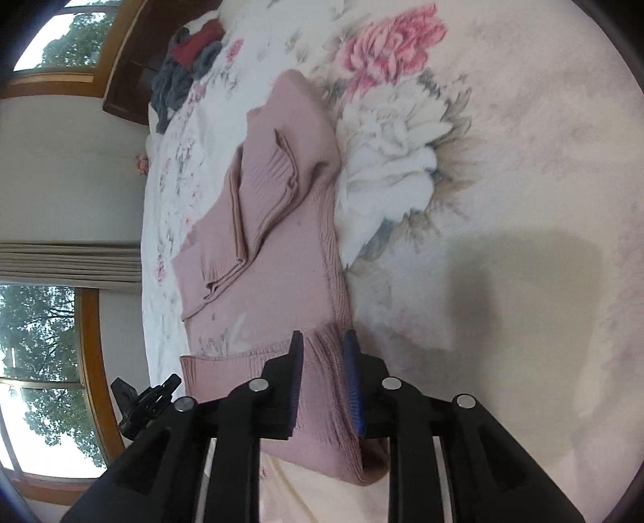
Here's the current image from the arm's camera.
For my depth test, please say which of the surface at (343, 207) and the surface at (127, 379) is the farther object.
A. the surface at (343, 207)
B. the surface at (127, 379)
B.
Which is nearer to the camera, would you say: the surface at (229, 222) or the surface at (199, 229)?
A. the surface at (229, 222)
B. the surface at (199, 229)
A.
Of the two, the surface at (174, 129) and the surface at (199, 230), which is closest to the camera?
A. the surface at (174, 129)
B. the surface at (199, 230)
B.
How far are the surface at (199, 229) and the surface at (127, 379) from each other?
A. 1.328 metres
B. 2.029 metres
A.
Where along the depth axis is the surface at (137, 334), counting from the camera?
A. 2.144 metres
B. 0.632 metres
C. 0.343 metres
D. 1.164 metres
D.
